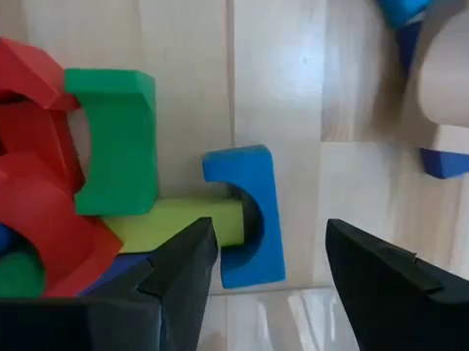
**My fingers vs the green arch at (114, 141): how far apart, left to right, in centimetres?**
7 cm to the left

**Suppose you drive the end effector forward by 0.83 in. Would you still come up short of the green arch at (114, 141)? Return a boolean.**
True

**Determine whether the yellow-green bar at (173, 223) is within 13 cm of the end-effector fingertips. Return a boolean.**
True

